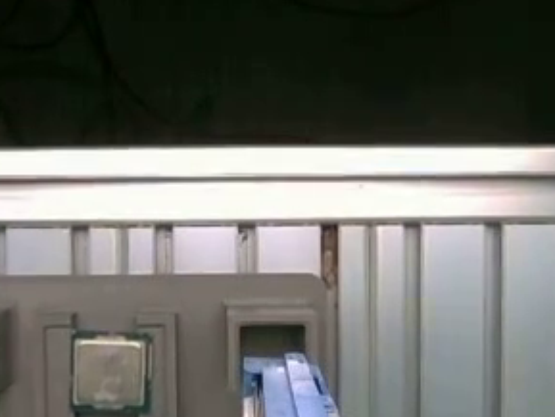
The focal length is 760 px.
- Report the depth value at the surface at (411, 72). Use m. Return JSON.
- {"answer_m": 1.207}
- Give me the depth of the grey tray at (214, 323). Use m. Return JSON.
- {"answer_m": 0.353}
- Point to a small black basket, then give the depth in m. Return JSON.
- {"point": null, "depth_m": null}
- Measure how far the surface at (24, 254) and the surface at (110, 73) are from each other. Use m. Return JSON.
- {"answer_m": 0.862}
